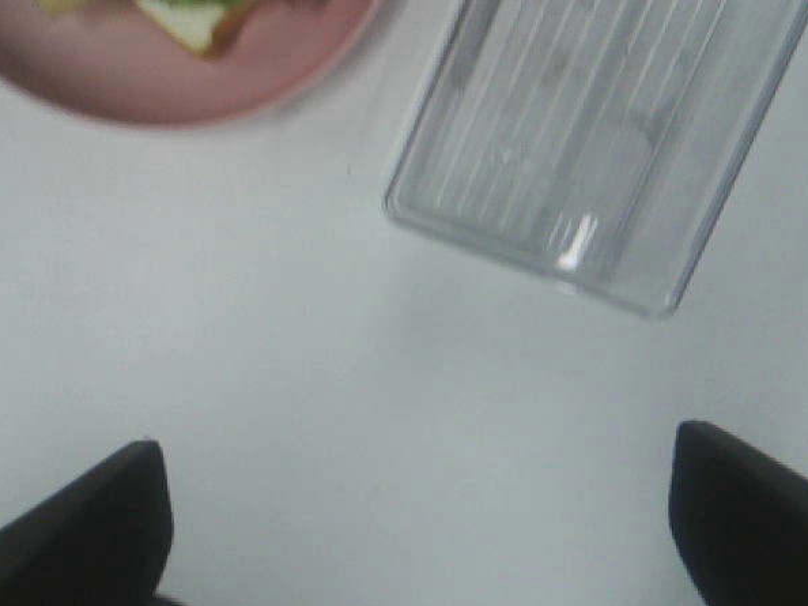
How do I get my jaws over to the round pink plate @ (101,61)? Need all three directions.

12.6 cm left / 6.4 cm up / 20.8 cm forward.

